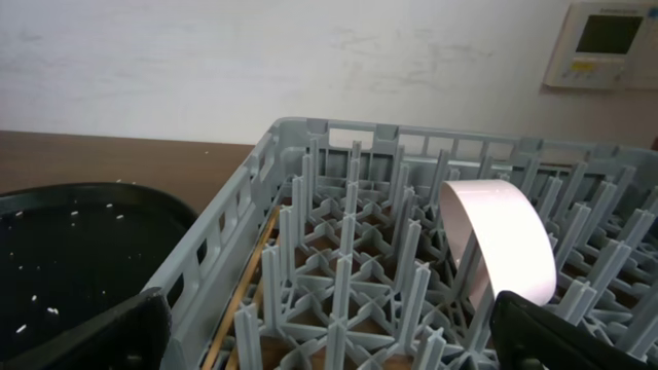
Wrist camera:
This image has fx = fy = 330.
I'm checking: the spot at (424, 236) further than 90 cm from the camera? no
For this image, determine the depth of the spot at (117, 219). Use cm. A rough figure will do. 41 cm
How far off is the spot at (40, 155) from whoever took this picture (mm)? 556 mm
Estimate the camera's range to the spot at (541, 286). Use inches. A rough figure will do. 8 in
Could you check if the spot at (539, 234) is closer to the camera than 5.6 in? no
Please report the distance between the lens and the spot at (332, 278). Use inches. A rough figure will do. 13 in
